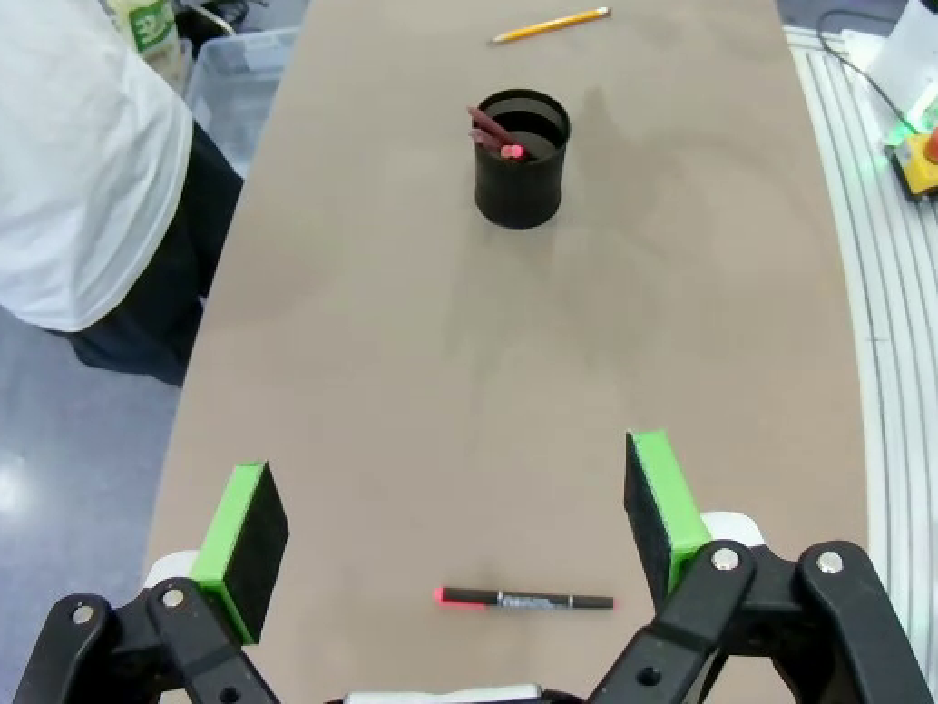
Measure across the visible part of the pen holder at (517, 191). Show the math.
Real size: about 12.5 cm
Edge pixels: (509, 227), (528, 89)
Size in pixels = sqrt((528 - 509)^2 + (227 - 89)^2) = 139 px
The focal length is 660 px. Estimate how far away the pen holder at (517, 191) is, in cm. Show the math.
Depth = focal length * real size / size in pixels = 660 * 12.5 / 139 = 59.4 cm
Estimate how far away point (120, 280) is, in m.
0.717
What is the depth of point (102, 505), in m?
1.416
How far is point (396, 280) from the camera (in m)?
0.583
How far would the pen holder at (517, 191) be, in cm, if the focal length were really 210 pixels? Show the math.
Depth = focal length * real size / size in pixels = 210 * 12.5 / 139 = 18.9 cm
